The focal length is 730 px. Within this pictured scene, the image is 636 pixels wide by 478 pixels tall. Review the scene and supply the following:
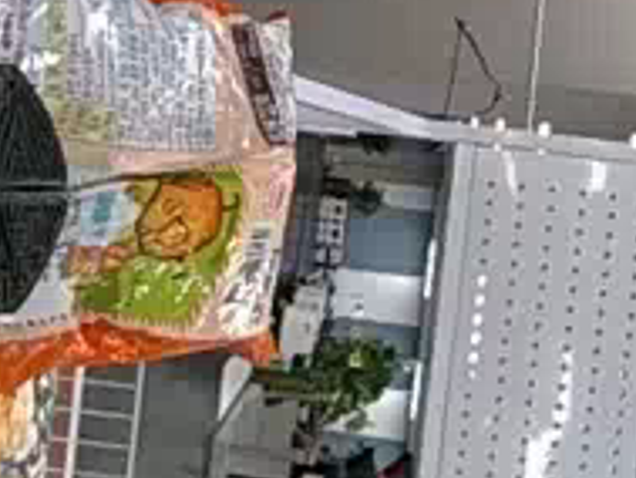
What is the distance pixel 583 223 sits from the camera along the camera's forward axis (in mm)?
611

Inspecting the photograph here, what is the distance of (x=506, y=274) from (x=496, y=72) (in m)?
1.725

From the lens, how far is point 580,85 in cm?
218.3

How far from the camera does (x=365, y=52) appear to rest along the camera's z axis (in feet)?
7.339

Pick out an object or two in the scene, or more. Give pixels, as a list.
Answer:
- orange snack bag [169, 233]

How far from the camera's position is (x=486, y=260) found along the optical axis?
61.7cm

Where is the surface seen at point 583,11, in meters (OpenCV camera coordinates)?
(0.805, -0.690, 2.169)

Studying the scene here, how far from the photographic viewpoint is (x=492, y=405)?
0.625 meters

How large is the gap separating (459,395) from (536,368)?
2.70 inches

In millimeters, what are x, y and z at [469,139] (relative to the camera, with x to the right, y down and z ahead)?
(127, -84, 610)

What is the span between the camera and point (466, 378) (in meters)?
0.624

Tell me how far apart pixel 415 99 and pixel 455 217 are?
1.683 meters

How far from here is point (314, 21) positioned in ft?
7.346

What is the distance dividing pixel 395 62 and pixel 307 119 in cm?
169.6

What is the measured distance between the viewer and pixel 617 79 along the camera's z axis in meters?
2.173
